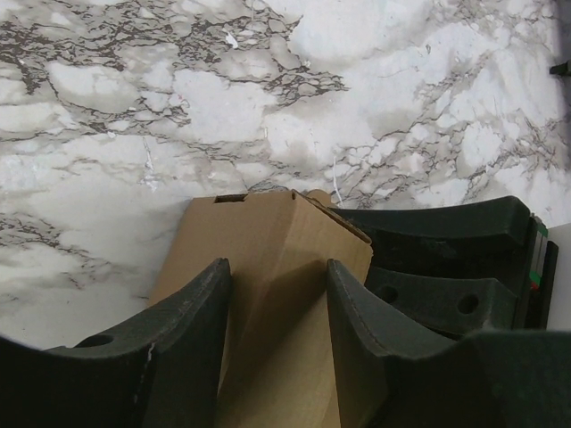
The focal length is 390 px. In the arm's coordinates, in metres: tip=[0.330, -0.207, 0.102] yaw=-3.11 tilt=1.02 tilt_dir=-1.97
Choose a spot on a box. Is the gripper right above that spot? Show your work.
Box: at (273, 231)
Going straight down, the gripper lands at: (197, 253)
Offset right in the picture ≈ -0.007 m, ignoring height (the point only appears right of the landing spot because of the viewpoint)
Offset up in the picture ≈ 0.014 m
Picture right, in the arm's axes = (cos(yaw), sin(yaw)) = (cos(-3.11), sin(-3.11)) = (-1.000, -0.032)
Picture up, in the arm's axes = (-sin(yaw), cos(yaw)) = (0.032, -1.000)
Move = offset right × picture right + offset up × picture up = -0.007 × (-1.000, -0.032) + 0.014 × (0.032, -1.000) = (0.007, -0.014) m
New position = tip + move = (0.330, -0.207) + (0.007, -0.014) = (0.337, -0.221) m
Length of the move = √(0.007² + (-0.014)²) = 0.016 m
Lined up (within 0.02 m)? 0.016 < 0.02, so yes
